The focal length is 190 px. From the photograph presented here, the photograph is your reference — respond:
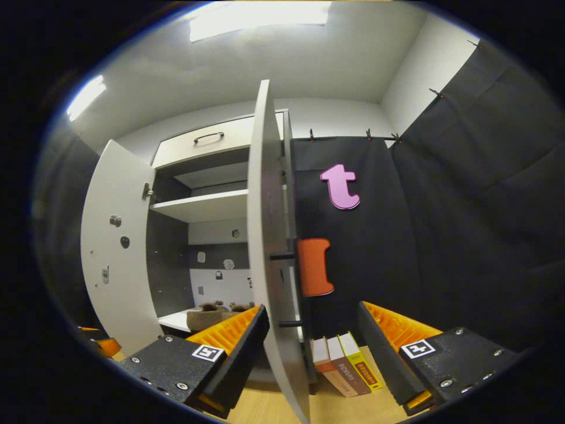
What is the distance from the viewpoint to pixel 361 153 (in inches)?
40.29

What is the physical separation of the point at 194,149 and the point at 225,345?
69.8cm

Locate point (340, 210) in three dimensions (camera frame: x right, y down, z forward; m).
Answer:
(0.295, -0.009, 0.929)

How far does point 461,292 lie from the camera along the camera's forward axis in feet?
1.497

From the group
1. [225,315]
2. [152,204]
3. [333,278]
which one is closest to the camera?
[225,315]

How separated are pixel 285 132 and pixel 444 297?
1.037m

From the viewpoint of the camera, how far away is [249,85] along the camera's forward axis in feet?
5.080

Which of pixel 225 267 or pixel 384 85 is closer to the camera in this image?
pixel 225 267

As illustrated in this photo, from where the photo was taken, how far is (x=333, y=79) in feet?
4.754

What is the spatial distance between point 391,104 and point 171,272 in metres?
2.343

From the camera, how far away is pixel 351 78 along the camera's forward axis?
4.614 feet

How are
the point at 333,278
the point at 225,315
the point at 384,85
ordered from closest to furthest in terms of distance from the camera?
the point at 225,315 < the point at 333,278 < the point at 384,85

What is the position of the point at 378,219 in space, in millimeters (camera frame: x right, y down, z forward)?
(502, 46, 895)

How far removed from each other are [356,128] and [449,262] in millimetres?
1526

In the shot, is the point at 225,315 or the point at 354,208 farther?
the point at 354,208

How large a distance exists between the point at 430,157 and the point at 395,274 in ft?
2.396

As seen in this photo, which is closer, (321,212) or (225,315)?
(225,315)

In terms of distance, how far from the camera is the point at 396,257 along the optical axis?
82.2 cm

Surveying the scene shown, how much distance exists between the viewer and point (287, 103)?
1683 mm

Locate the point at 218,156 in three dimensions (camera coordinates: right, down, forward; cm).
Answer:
(-23.7, -22.4, 62.5)

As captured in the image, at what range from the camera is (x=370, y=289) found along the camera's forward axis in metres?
0.789

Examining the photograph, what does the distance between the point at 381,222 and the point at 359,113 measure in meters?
1.447

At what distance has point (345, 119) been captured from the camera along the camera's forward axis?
1.583 meters
